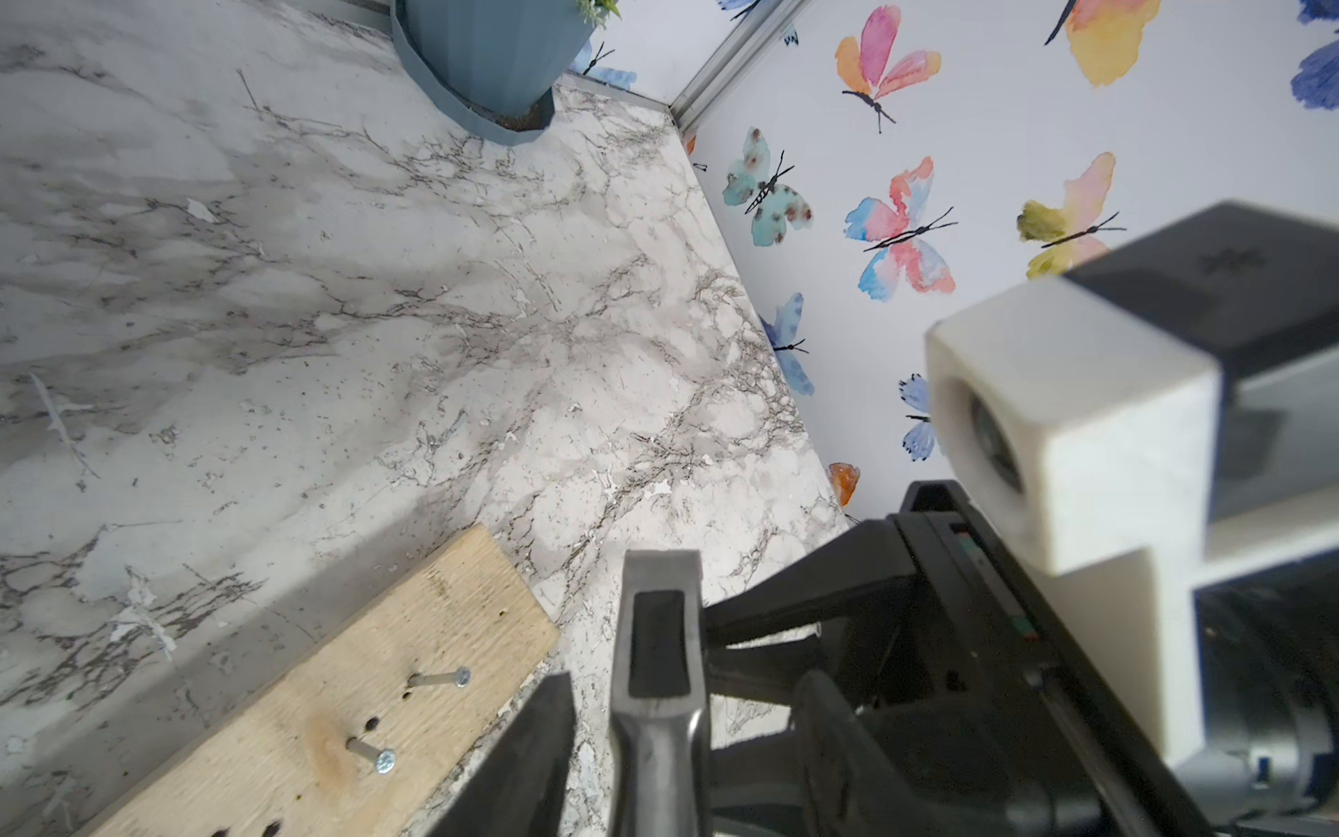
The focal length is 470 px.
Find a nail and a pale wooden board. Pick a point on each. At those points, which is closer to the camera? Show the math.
Nail: at (383, 757), depth ≈ 20.4 cm
Pale wooden board: at (272, 768), depth ≈ 18.2 cm
Comparison: 18.2 < 20.4
Answer: pale wooden board
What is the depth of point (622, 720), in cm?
8.7
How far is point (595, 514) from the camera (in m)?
0.367
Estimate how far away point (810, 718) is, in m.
0.086
